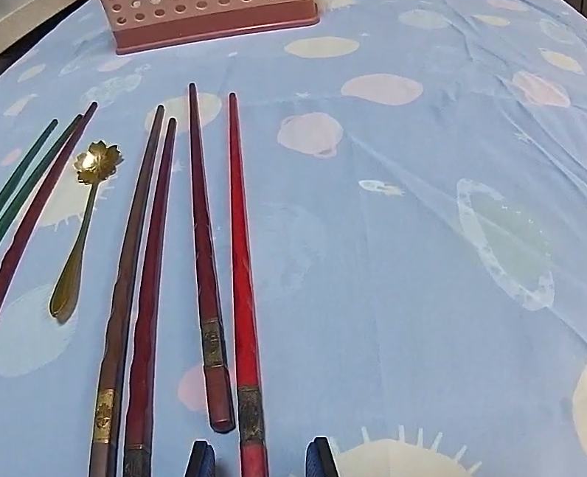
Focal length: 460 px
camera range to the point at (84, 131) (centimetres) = 28.2
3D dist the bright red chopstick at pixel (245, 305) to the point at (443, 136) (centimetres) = 14.0
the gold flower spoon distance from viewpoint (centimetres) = 21.3
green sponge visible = false
